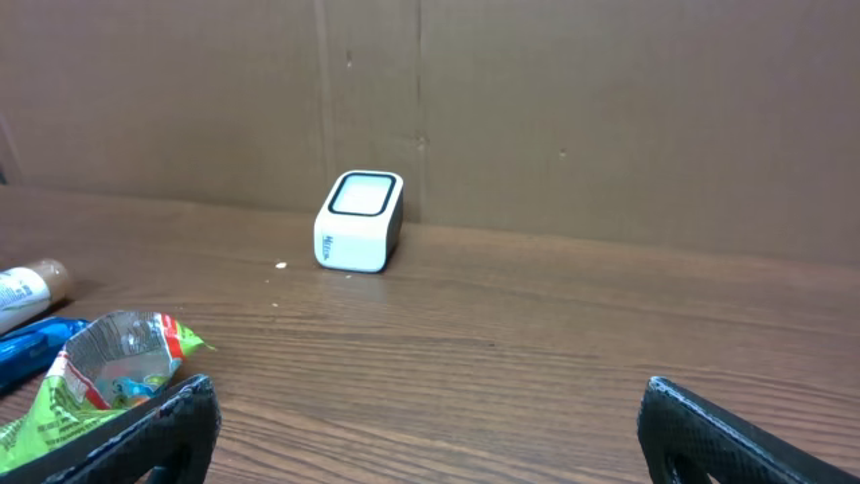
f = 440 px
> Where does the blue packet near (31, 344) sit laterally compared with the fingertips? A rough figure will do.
0.32 meters left
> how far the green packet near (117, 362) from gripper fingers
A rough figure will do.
0.31 meters
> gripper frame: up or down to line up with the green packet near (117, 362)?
down
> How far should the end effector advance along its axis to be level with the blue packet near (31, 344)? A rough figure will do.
0.21 meters
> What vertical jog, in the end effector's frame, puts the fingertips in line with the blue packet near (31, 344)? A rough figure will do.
0.15 meters down
